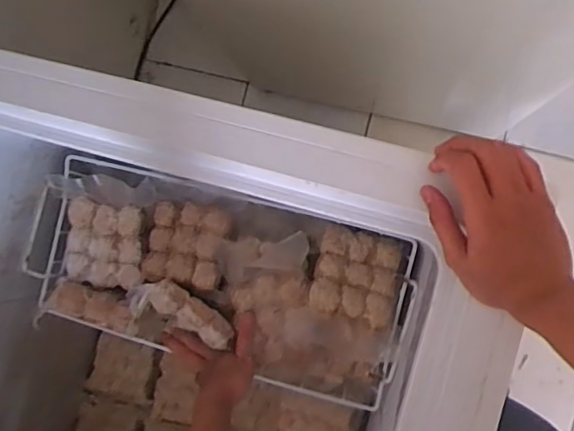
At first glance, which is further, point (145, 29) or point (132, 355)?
point (145, 29)

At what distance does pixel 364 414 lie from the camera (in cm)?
86.3

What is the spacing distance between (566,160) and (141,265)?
990 mm

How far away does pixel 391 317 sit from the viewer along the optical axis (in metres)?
0.710

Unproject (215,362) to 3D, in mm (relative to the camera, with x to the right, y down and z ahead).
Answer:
(-93, 192, 723)

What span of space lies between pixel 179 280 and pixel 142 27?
2.748 ft

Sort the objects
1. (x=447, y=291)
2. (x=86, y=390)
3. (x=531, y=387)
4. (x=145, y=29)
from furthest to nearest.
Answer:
1. (x=145, y=29)
2. (x=531, y=387)
3. (x=86, y=390)
4. (x=447, y=291)

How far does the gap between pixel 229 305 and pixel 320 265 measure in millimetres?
138

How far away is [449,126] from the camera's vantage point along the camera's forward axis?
114.1cm

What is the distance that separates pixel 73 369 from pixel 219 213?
41.3cm

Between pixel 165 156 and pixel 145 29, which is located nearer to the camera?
pixel 165 156

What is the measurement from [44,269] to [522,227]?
633mm

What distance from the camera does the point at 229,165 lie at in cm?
53.0

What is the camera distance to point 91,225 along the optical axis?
744 mm

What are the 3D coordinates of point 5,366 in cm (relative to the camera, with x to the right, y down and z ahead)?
(-39.4, 21.1, 77.3)

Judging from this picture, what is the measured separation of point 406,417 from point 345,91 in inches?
34.81

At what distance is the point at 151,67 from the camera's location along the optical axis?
4.635ft

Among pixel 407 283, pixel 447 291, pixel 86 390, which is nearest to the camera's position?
pixel 447 291

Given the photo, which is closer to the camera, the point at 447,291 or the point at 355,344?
the point at 447,291

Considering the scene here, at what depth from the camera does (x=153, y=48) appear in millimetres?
1360

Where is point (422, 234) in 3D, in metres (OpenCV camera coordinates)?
(0.130, 0.018, 0.533)

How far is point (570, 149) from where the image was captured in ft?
4.126

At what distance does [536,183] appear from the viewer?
46.1cm
